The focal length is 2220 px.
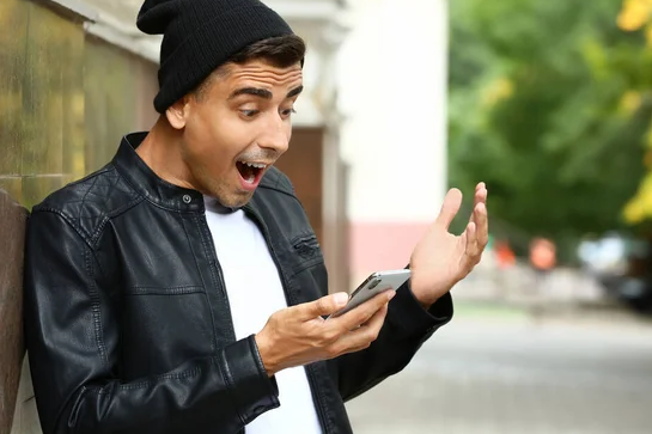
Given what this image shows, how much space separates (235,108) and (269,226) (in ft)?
1.63

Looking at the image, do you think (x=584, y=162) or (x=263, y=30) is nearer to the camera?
(x=263, y=30)

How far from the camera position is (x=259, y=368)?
366 cm

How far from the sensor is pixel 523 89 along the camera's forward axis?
53.4 m

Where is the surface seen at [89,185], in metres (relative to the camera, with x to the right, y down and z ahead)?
(-0.43, -0.06, 3.99)

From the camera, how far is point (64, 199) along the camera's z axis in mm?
3916

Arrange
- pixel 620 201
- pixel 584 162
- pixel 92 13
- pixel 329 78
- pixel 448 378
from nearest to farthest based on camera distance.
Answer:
pixel 92 13, pixel 329 78, pixel 448 378, pixel 584 162, pixel 620 201

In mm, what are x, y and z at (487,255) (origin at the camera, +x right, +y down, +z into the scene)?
(5422, 1285, 74421)

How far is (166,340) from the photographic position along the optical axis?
153 inches

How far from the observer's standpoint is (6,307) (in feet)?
13.0

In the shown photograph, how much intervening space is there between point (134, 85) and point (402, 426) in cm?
1186

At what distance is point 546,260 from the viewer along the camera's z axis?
2262 inches

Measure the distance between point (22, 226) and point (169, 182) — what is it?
305 millimetres

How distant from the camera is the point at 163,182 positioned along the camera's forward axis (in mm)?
4039

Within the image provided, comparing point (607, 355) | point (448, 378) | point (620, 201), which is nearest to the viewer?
point (448, 378)

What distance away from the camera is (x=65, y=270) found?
381 centimetres

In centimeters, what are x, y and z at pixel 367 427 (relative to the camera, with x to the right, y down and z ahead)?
(35, 177, 1868)

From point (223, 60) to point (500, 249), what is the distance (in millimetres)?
60126

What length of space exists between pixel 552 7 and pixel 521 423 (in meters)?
35.6

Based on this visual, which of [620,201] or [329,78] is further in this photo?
[620,201]

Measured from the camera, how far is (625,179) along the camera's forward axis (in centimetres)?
4533

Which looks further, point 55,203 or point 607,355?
point 607,355

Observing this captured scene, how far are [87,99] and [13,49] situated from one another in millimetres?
1765
